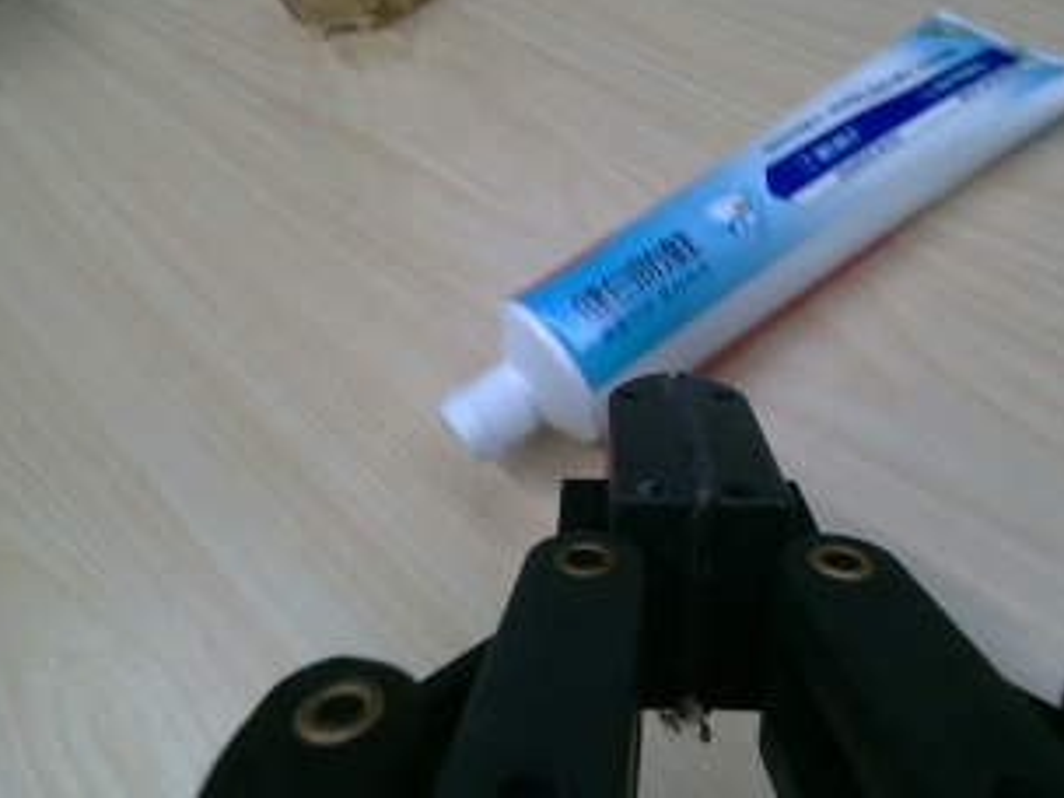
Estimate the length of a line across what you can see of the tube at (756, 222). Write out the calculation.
Physical size ≈ 3.5 cm
Endpoints: (718, 166), (802, 287)
Apparent size = sqrt((802 - 718)^2 + (287 - 166)^2) = 147 px
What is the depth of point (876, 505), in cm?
16.8
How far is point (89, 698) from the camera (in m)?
0.167
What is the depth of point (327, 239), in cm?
23.2
